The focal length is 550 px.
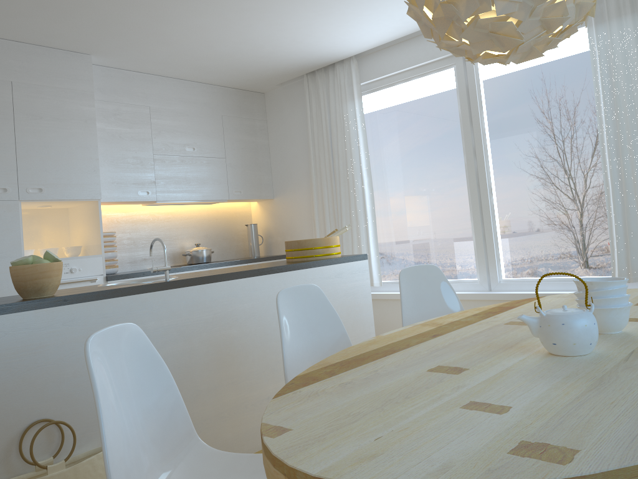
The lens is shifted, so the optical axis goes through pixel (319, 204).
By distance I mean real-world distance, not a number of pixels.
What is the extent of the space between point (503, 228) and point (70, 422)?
325 centimetres

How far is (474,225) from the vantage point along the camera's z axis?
440 cm

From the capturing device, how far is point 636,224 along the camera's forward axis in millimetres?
3475

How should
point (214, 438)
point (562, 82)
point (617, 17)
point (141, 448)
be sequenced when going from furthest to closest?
point (562, 82) > point (617, 17) > point (214, 438) > point (141, 448)

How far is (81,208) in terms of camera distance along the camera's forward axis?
4.52 metres

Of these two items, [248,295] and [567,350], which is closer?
[567,350]

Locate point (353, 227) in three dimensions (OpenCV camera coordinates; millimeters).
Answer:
(316, 207, 5033)

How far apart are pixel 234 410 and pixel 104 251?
2335mm

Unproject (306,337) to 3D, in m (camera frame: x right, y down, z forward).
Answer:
(-0.05, 0.54, 2.25)

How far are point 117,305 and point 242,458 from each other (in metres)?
1.10

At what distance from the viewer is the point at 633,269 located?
3469 mm

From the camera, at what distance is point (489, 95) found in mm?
4331

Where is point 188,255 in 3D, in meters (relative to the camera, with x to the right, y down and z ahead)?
(-1.25, 0.48, 5.27)

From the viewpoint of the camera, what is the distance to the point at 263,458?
1043 millimetres

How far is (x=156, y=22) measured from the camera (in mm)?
3874

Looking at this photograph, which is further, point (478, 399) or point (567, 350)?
point (567, 350)

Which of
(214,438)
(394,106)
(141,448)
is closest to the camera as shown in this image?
(141,448)

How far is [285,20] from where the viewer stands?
160 inches

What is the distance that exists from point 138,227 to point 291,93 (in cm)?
204

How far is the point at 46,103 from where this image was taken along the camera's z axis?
4.08 metres

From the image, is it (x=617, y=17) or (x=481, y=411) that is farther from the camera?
(x=617, y=17)

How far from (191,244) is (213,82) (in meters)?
1.62

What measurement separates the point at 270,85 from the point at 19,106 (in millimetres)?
2453
